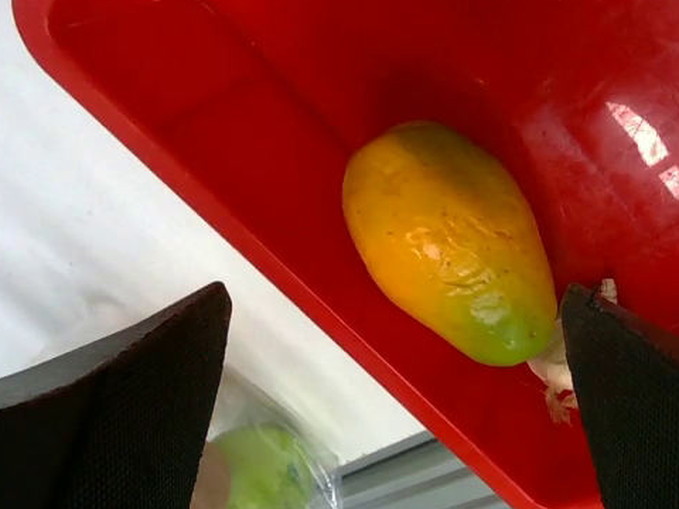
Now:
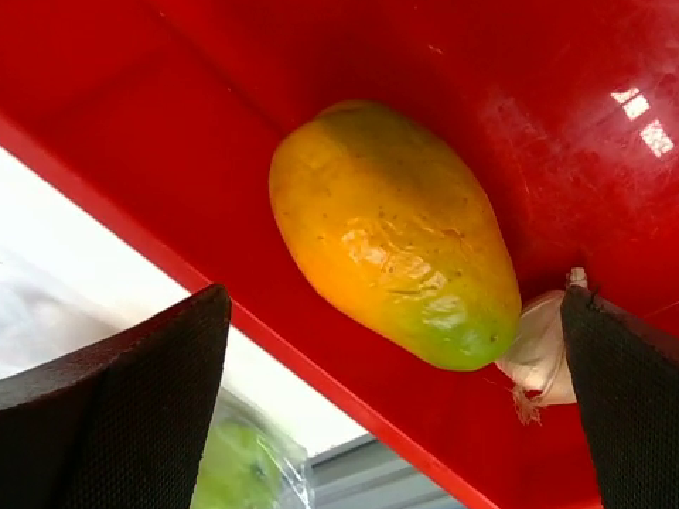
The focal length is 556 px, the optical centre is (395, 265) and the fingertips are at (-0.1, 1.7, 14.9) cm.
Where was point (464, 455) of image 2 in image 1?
[501, 448]
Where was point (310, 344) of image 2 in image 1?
[370, 333]
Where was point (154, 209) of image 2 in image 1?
[246, 205]
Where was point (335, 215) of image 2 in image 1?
[404, 214]
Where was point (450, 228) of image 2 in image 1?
[501, 230]
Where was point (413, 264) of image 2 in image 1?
[468, 260]
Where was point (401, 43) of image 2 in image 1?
[460, 74]
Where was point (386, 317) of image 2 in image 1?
[439, 309]
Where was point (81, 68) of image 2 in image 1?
[189, 85]
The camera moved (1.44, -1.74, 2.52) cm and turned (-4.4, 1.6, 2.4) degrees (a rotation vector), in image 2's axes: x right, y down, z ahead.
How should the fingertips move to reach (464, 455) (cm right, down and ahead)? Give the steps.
Match in image 1: (501, 448)
Lens distortion: small
Without the rotation = (501, 448) rotated by (4.4, -1.6, -2.4) degrees = (489, 397)
Disparity in y = 397 - 455 = -58 px
Pixels from centre = 397 - 265 = 132 px
Depth = (focal length * move down - pixels from centre * move ahead) / disparity = (556 * (-1.74) - 132 * 2.52) / (-58) = (-967.44 - 332.64) / (-58) = -1300.08 / (-58) = 22.4 cm
Right of the camera = (x - centre x) * depth / focal length = (464 - 395) * 22.4 / 556 = 2.8 cm
Down from the camera = (y - centre y) * depth / focal length = (455 - 265) * 22.4 / 556 = 7.7 cm
Offset = (right, down, depth) - fingertips = (2.8, 7.7, 22.4) - (-0.1, 1.7, 14.9) = (2.9, 6.0, 7.5) cm
Would closing now pinch that exact spot? no
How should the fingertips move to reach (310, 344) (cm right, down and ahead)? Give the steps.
Match in image 1: (370, 333)
Lens distortion: small
Without the rotation = (370, 333) rotated by (4.4, -1.6, -2.4) degrees = (357, 291)
Disparity in y = 291 - 344 = -53 px
Pixels from centre = 291 - 265 = 26 px
Depth = (focal length * move down - pixels from centre * move ahead) / disparity = (556 * (-1.74) - 26 * 2.52) / (-53) = (-967.44 - 65.52) / (-53) = -1032.96 / (-53) = 19.5 cm
Right of the camera = (x - centre x) * depth / focal length = (310 - 395) * 19.5 / 556 = -3.0 cm
Down from the camera = (y - centre y) * depth / focal length = (344 - 265) * 19.5 / 556 = 2.8 cm
Offset = (right, down, depth) - fingertips = (-3.0, 2.8, 19.5) - (-0.1, 1.7, 14.9) = (-2.9, 1.1, 4.6) cm
Would closing now pinch that exact spot? no
